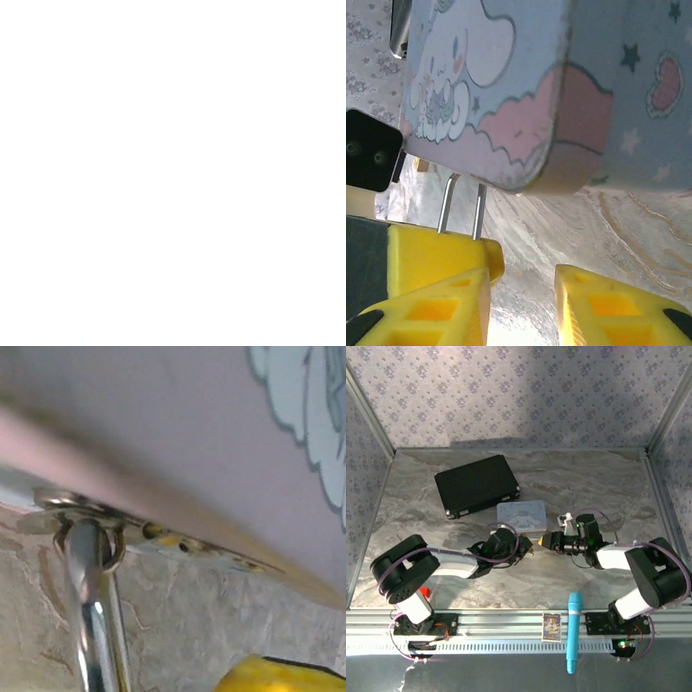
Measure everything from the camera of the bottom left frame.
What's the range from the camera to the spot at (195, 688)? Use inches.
8.9 in
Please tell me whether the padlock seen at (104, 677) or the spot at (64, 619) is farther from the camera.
the spot at (64, 619)
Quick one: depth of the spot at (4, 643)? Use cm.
11.9 cm
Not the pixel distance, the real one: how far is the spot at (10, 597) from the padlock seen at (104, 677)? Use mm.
68 mm
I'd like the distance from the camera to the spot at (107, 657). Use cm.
5.9 cm
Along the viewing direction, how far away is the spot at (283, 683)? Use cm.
13.7 cm
